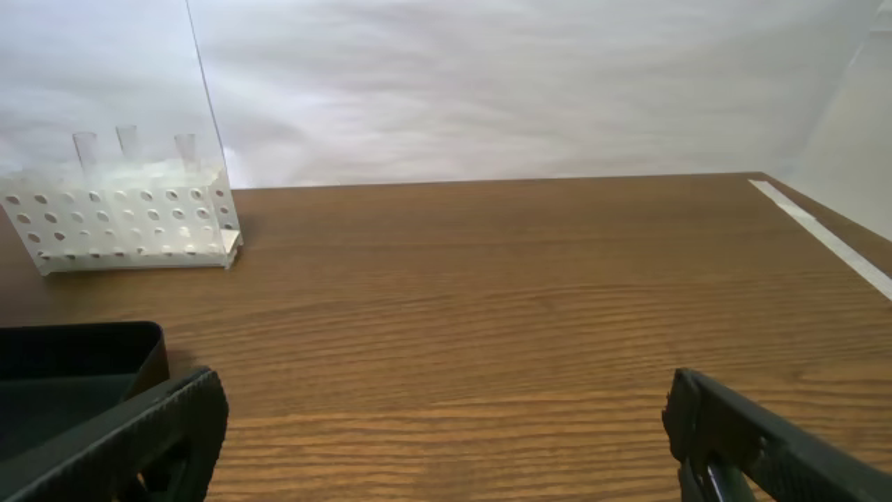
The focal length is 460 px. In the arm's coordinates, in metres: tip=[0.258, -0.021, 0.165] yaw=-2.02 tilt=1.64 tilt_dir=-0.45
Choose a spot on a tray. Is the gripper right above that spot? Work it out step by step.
Tray: at (70, 364)
Where the gripper would land: below the picture
Offset right in the picture ≈ -0.270 m
Offset up in the picture ≈ 0.144 m
Picture right, in the arm's axes = (cos(yaw), sin(yaw)) = (cos(-2.02), sin(-2.02)) = (-0.434, -0.901)
Picture up, in the arm's axes = (-sin(yaw), cos(yaw)) = (0.901, -0.434)
Move = offset right · picture right + offset up · picture up = -0.270 · (-0.434, -0.901) + 0.144 · (0.901, -0.434) = (0.247, 0.181) m
New position = tip + move = (0.258, -0.021) + (0.247, 0.181) = (0.505, 0.160) m
Length of the move = √(0.247² + 0.181²) = 0.306 m
Lined up (within 0.02 m)? 0.306 ≥ 0.02, so no
